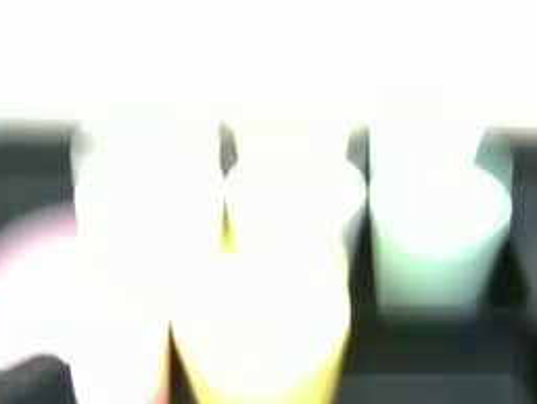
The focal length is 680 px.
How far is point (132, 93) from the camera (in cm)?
48.3
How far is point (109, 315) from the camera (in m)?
0.279
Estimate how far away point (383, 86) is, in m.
0.492
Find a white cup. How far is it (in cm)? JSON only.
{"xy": [452, 258], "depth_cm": 34.7}
